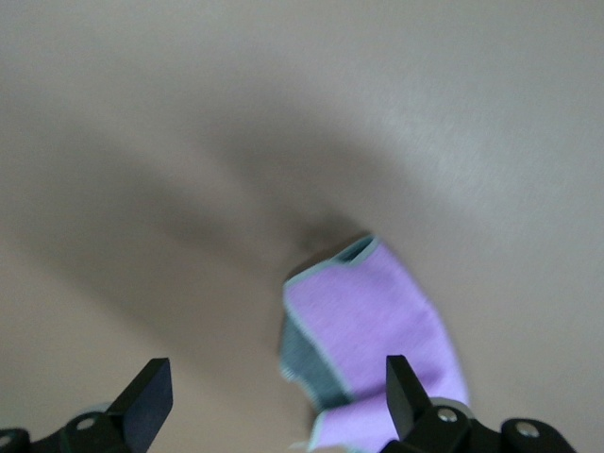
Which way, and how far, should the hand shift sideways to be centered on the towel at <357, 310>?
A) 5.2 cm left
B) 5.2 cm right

B

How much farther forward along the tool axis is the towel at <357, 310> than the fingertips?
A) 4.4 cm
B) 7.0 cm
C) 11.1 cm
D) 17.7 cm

C

